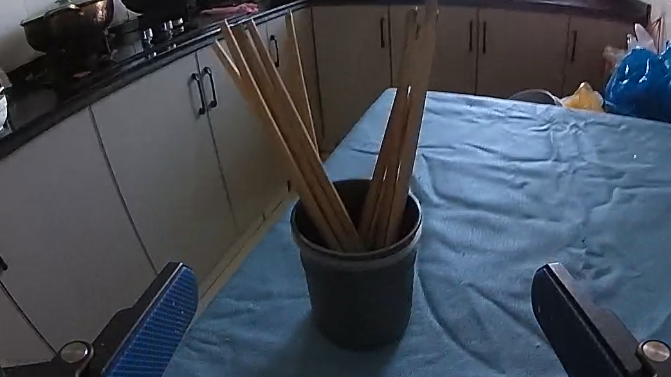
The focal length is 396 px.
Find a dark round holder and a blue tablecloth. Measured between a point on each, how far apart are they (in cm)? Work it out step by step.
Dark round holder: pixel (358, 273), depth: about 21.6 cm
Blue tablecloth: pixel (498, 364), depth: about 23.7 cm
Difference across the image: about 12.6 cm
Depth difference = 23.7 - 21.6 = 2.1 cm
Total distance = sqrt(difference across the image^2 + depth difference^2) = sqrt(12.6^2 + 2.1^2) = 12.8 cm
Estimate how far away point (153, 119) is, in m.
0.907
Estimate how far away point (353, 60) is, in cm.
170.7
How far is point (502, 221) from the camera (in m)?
0.375
